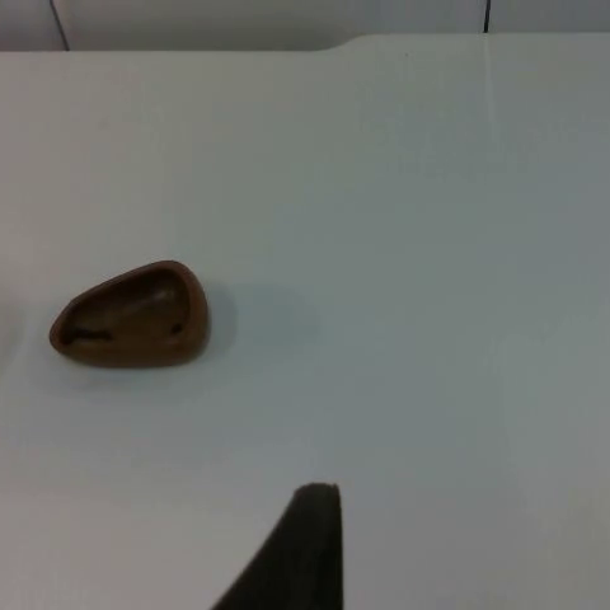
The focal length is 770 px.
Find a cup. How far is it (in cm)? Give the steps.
Pixel: (130, 318)
Endpoints: (50, 342), (206, 303)
Apparent size = √((206 − 50)² + (342 − 303)²) = 161 px
Physical size ≈ 9.6 cm
Depth = focal length × physical size / apparent size = 770 × 9.6 / 161 = 45.9 cm
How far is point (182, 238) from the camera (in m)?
0.55
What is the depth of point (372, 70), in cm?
68.8
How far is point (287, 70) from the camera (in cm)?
69.0
